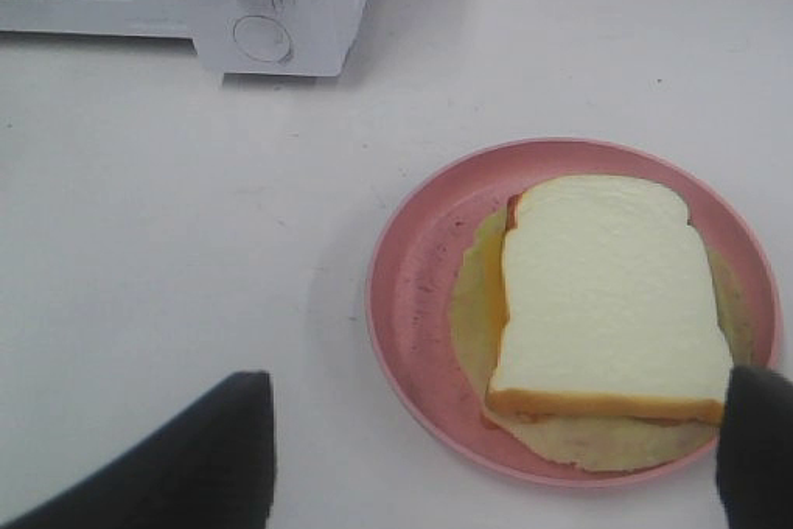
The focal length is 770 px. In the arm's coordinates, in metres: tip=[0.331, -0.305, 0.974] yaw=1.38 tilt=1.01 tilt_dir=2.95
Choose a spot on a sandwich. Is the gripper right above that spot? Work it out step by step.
Sandwich: pixel (607, 291)
Going straight down, the gripper lands: below the image
Offset right in the image ~ 0.058 m
Offset up in the image ~ 0.145 m
Image right, in the arm's axes = (cos(yaw), sin(yaw)) = (cos(1.38), sin(1.38)) = (0.190, 0.982)
Image up, in the arm's axes = (-sin(yaw), cos(yaw)) = (-0.982, 0.190)
Move = offset right * image right + offset up * image up = 0.058 * (0.190, 0.982) + 0.145 * (-0.982, 0.190) = (-0.131, 0.085) m
New position = tip + move = (0.331, -0.305) + (-0.131, 0.085) = (0.200, -0.220) m
Length of the move = sqrt((-0.131)**2 + 0.085**2) = 0.156 m
Lined up (within 0.02 m)? 0.156 >= 0.02, so no
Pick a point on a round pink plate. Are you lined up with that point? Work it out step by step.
Round pink plate: pixel (412, 302)
Going straight down, the gripper lands: below the image
Offset right in the image ~ -0.038 m
Offset up in the image ~ 0.168 m
Image right, in the arm's axes = (cos(yaw), sin(yaw)) = (cos(1.38), sin(1.38)) = (0.190, 0.982)
Image up, in the arm's axes = (-sin(yaw), cos(yaw)) = (-0.982, 0.190)
Move = offset right * image right + offset up * image up = -0.038 * (0.190, 0.982) + 0.168 * (-0.982, 0.190) = (-0.172, -0.005) m
New position = tip + move = (0.331, -0.305) + (-0.172, -0.005) = (0.159, -0.310) m
Length of the move = sqrt((-0.172)**2 + (-0.005)**2) = 0.172 m
Lined up (within 0.02 m)? 0.172 >= 0.02, so no
